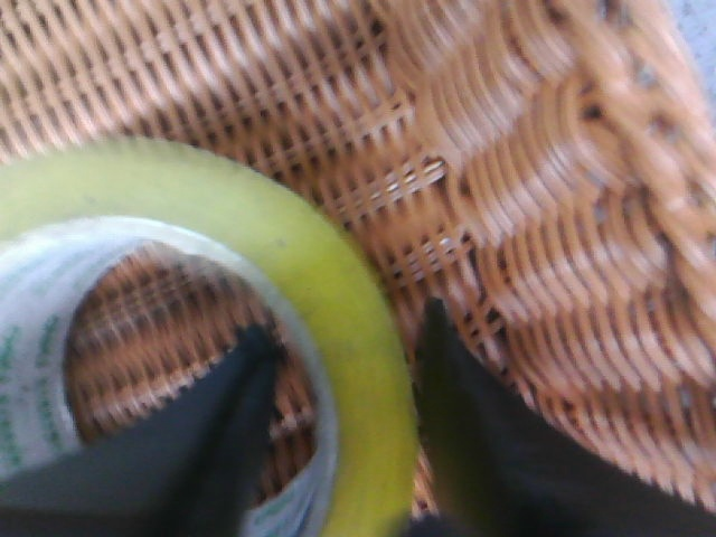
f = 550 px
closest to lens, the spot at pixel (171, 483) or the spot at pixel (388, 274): spot at pixel (171, 483)
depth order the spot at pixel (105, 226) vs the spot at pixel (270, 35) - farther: spot at pixel (270, 35)
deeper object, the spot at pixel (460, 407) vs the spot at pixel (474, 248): spot at pixel (474, 248)
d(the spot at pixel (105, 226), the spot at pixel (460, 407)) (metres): 0.077
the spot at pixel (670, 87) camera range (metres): 0.093
